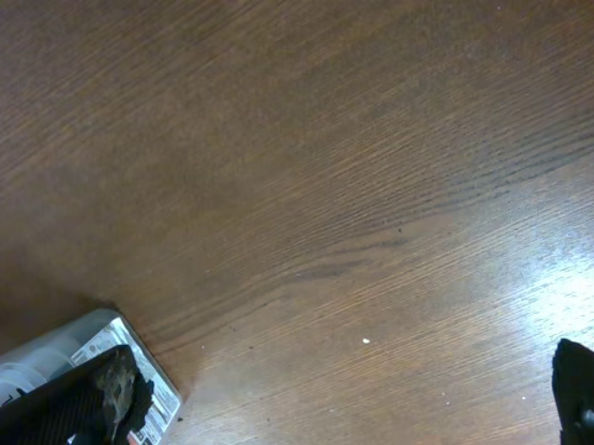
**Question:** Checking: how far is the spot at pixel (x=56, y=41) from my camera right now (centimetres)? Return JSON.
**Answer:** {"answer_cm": 28.1}

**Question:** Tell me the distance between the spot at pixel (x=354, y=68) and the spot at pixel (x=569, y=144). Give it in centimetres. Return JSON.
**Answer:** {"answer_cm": 14.7}

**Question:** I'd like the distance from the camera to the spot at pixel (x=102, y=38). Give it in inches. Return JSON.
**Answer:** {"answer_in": 10.8}

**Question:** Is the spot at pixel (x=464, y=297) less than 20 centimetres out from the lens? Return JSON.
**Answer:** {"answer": false}

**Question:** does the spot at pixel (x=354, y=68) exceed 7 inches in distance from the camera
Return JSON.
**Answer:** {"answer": true}

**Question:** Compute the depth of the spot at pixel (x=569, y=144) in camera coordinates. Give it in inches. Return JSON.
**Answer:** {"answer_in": 9.6}

